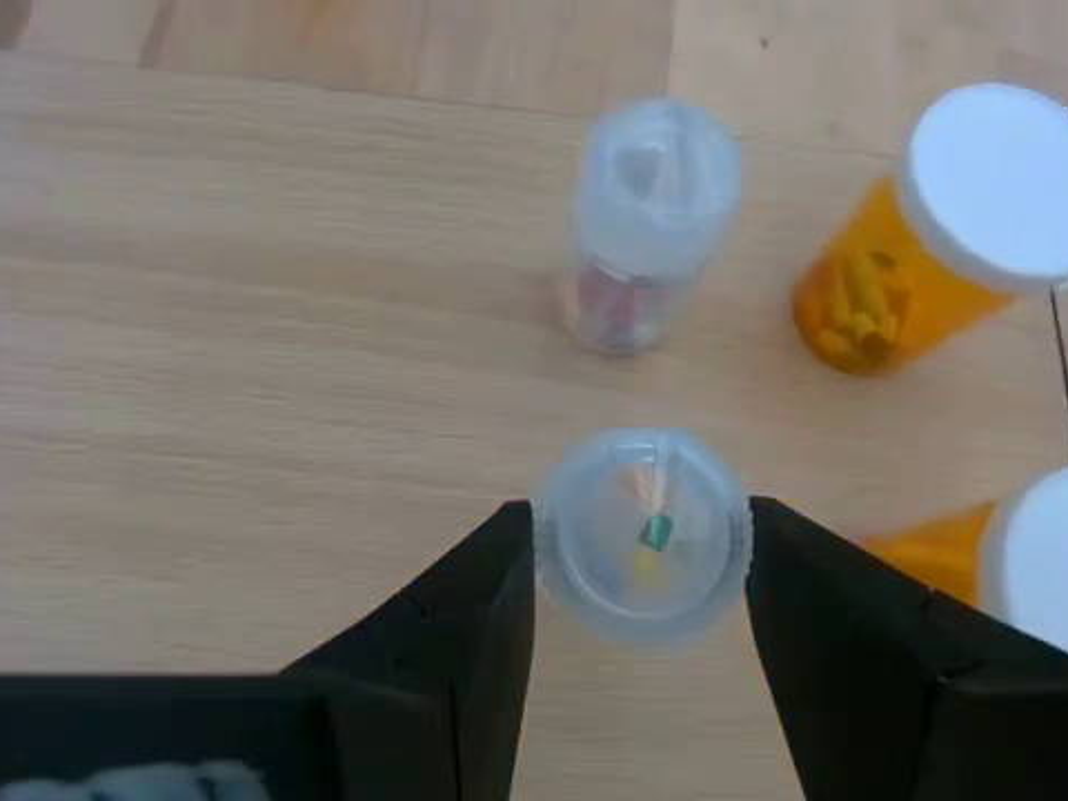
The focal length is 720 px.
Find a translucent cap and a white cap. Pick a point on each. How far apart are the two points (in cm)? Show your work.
Translucent cap: at (639, 503), depth ≈ 10.3 cm
White cap: at (1011, 179), depth ≈ 14.2 cm
Difference across the image ≈ 9.8 cm
Depth difference = 14.2 − 10.3 = 3.9 cm
Total distance = √(difference across the image² + depth difference²) = √(9.8² + 3.9²) = 10.5 cm
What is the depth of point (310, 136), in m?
0.203
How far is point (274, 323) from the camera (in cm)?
18.6
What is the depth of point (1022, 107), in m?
0.148
